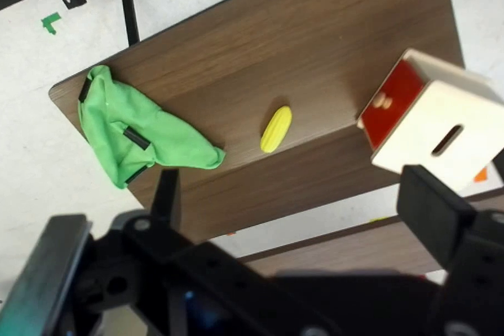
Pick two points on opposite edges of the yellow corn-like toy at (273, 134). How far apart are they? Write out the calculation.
Actual size ≈ 8.7 cm
Opposite edges: (265, 152), (288, 106)
Size in the image = sqrt((288 - 265)^2 + (152 - 106)^2) = 51 px
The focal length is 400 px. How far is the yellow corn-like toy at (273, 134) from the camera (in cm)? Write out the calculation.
Depth = focal length * actual size / size in the image = 400 * 8.7 / 51 = 68.2 cm
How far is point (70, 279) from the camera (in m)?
0.09
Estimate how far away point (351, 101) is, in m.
0.63
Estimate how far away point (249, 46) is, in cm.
59.7
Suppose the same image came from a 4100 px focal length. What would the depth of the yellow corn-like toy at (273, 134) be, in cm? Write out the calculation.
Depth = focal length * actual size / size in the image = 4100 * 8.7 / 51 = 699.4 cm
